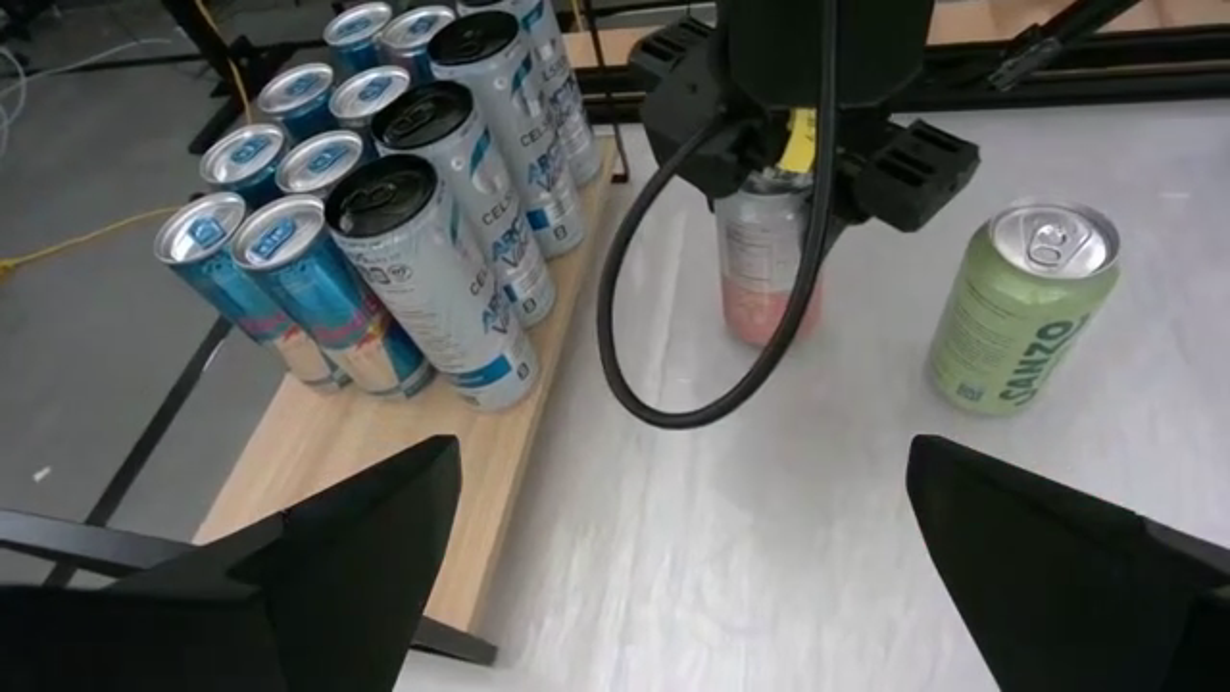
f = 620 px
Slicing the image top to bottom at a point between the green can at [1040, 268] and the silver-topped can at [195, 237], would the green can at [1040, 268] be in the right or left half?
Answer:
right
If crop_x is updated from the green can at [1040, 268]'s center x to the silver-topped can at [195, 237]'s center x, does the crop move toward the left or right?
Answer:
left
